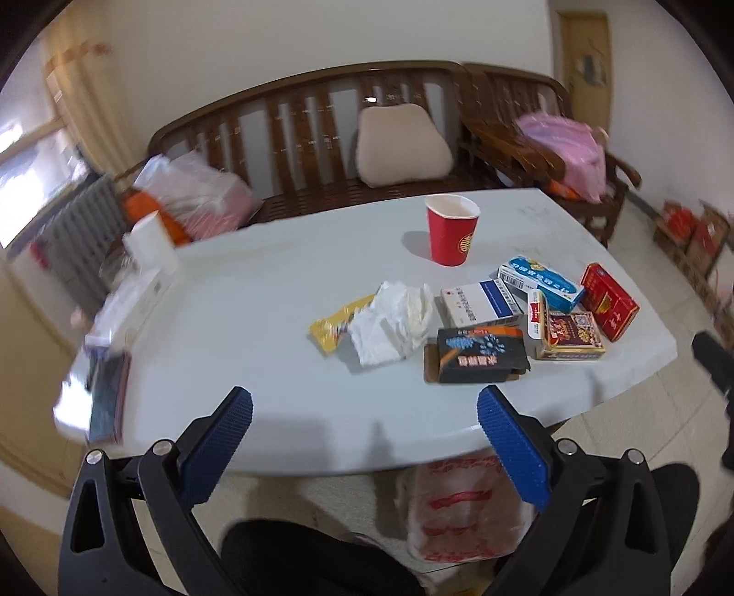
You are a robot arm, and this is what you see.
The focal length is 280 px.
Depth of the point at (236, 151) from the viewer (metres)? 1.143 metres.
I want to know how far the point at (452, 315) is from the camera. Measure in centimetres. 29.4 centimetres.
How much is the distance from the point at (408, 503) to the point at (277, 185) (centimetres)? 142.1 centimetres.
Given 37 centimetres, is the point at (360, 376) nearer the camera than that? Yes.
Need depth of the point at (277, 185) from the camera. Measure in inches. 51.1 inches.
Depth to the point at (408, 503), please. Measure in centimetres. 42.5 centimetres.
